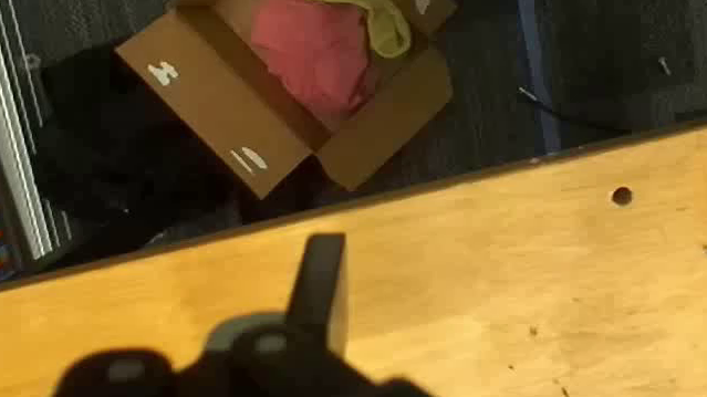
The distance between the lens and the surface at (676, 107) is 1233 millimetres.
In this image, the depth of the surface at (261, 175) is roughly 1115 millimetres.
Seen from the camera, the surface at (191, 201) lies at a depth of 1255 millimetres.
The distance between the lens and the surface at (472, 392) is 417 millimetres.
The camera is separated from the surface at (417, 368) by 418 millimetres.
